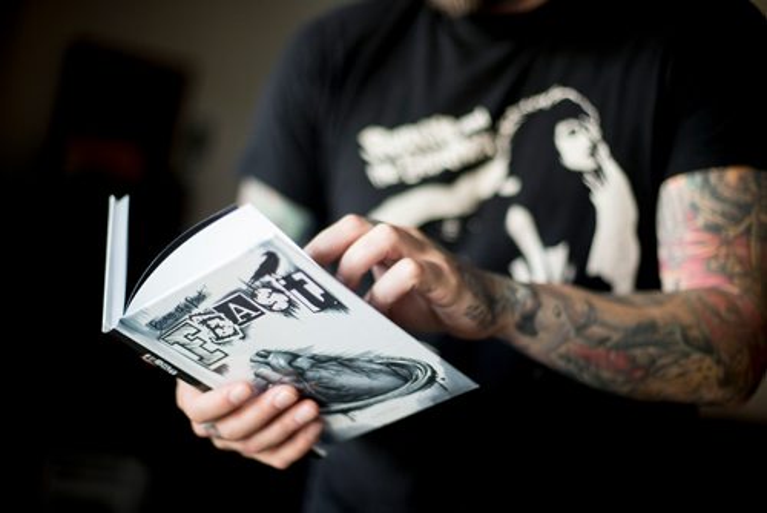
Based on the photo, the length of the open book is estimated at 0.230 m.
